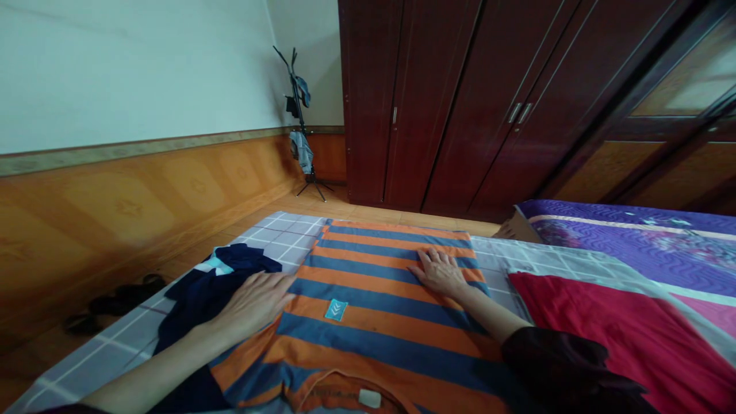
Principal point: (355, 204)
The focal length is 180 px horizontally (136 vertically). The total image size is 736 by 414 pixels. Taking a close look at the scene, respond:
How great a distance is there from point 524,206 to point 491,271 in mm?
899

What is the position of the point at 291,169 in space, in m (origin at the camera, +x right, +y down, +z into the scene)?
(-0.779, -0.559, 2.175)

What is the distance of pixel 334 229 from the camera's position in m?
0.56

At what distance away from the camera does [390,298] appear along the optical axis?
0.35 m

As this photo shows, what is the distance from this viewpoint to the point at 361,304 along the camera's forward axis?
340mm

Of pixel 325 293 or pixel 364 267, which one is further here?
pixel 364 267

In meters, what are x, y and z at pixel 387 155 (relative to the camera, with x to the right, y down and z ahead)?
(0.254, -0.523, 1.441)

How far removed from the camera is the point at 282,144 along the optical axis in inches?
78.00

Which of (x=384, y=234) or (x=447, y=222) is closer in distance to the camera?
(x=384, y=234)

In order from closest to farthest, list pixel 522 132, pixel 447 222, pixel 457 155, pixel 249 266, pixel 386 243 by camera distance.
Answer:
pixel 249 266
pixel 386 243
pixel 522 132
pixel 457 155
pixel 447 222

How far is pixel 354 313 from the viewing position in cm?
32.4

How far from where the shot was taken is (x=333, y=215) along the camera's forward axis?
1666 millimetres

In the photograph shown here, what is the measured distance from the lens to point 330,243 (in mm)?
505

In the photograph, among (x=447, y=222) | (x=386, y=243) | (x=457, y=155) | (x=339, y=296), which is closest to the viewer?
(x=339, y=296)

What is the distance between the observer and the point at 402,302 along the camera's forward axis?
0.34 meters

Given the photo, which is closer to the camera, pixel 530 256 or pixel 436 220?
pixel 530 256

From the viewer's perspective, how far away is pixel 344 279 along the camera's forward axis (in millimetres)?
383

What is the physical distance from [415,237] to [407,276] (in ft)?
0.54

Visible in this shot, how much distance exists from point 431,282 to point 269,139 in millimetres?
2084

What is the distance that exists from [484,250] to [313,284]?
1.446ft

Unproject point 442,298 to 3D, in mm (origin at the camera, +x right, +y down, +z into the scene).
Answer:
(161, 231, 334)

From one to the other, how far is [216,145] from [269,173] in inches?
22.31

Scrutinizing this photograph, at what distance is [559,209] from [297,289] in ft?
4.29
